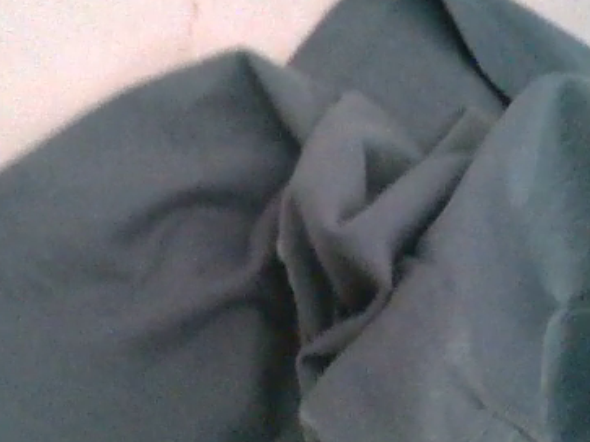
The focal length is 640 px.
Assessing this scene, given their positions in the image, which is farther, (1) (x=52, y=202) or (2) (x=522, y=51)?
(2) (x=522, y=51)

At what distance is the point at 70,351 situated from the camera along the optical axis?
0.19m

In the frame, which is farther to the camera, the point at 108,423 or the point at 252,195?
the point at 252,195

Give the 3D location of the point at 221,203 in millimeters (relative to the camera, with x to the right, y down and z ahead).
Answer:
(-25, -6, 218)

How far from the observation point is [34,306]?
18.8 centimetres

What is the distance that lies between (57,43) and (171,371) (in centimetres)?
12.1

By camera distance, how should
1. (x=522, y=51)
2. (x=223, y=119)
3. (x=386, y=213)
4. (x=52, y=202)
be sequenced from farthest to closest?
(x=522, y=51) → (x=223, y=119) → (x=52, y=202) → (x=386, y=213)

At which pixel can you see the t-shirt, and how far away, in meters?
(134, 325), 0.198 meters

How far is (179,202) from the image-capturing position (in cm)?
21.4

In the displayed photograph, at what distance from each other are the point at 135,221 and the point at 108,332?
37 millimetres

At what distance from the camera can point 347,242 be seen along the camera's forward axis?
0.569 feet

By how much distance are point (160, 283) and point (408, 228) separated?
82 millimetres

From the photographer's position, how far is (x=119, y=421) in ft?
0.63

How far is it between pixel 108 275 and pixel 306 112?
8.6 centimetres

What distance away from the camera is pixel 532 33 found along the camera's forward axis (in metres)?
0.29

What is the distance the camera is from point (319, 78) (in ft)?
0.85

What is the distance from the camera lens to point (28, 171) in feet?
0.66

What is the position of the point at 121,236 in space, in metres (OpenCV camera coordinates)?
(-0.056, 0.005, 0.203)
